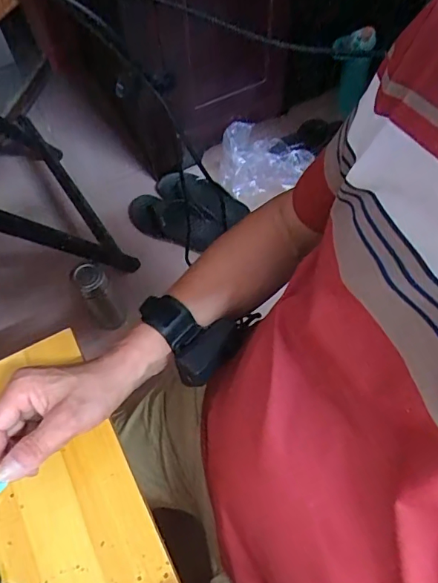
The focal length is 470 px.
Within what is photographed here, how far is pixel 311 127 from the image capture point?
4.221ft

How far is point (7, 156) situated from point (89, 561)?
1.080m

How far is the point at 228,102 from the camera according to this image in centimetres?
114.8

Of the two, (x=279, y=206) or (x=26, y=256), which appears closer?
(x=279, y=206)

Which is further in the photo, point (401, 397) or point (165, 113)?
point (165, 113)

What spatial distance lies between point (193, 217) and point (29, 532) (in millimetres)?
815

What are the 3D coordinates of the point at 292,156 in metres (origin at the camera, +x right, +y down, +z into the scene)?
(0.198, -0.364, 1.249)

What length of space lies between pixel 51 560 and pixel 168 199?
2.884ft

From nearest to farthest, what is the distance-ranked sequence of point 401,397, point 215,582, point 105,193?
point 401,397 < point 215,582 < point 105,193

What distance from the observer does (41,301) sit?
1.096m

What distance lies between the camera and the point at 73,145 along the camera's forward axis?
125.4 cm

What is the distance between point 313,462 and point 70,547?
23.3 cm

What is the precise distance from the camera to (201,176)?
1178 millimetres

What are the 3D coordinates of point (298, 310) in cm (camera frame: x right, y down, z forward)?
(5.9, 1.4, 34.3)

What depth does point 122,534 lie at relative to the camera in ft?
1.307

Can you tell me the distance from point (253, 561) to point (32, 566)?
186 mm

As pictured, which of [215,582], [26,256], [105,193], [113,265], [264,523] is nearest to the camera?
[264,523]

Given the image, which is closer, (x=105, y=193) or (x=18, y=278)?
(x=18, y=278)

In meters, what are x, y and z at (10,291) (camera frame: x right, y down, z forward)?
(-0.482, 0.001, 1.077)

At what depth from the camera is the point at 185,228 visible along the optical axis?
3.648 ft

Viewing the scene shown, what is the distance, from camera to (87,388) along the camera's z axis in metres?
0.384

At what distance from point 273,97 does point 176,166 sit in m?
0.320

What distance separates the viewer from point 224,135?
1227 millimetres
